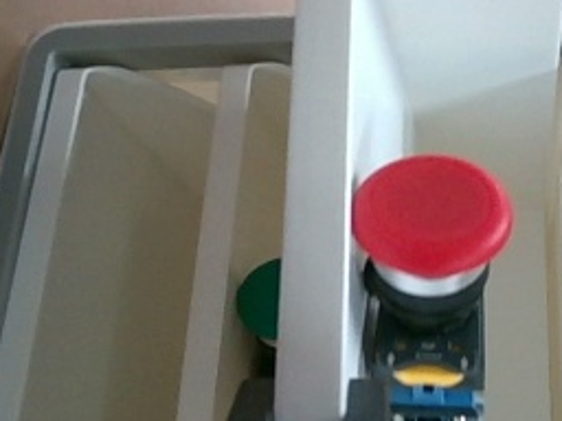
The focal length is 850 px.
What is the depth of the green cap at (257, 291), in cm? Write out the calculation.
Real span ≈ 2.7 cm
Edges: (257, 266), (257, 338)
Span in the image = 338 - 266 = 72 px
Distance = focal length * real span / span in the image = 850 * 2.7 / 72 = 31.9 cm
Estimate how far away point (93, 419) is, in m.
0.339
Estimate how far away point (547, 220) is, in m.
0.317
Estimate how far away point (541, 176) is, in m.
0.314
